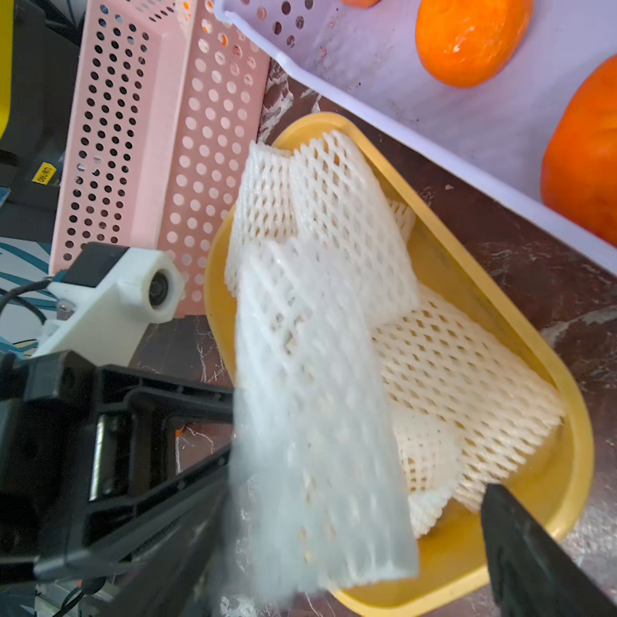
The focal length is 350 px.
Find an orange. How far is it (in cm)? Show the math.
Pixel: (469, 33)
Opposite edges: (416, 43), (519, 43)
Apparent size = 519 − 416 = 103 px
Actual size ≈ 5.6 cm
Depth = focal length × actual size / apparent size = 350 × 5.6 / 103 = 19.0 cm
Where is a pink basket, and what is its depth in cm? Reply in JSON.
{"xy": [181, 125], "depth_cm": 27.6}
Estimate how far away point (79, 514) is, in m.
0.117
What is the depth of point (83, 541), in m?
0.113
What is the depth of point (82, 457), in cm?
12.7
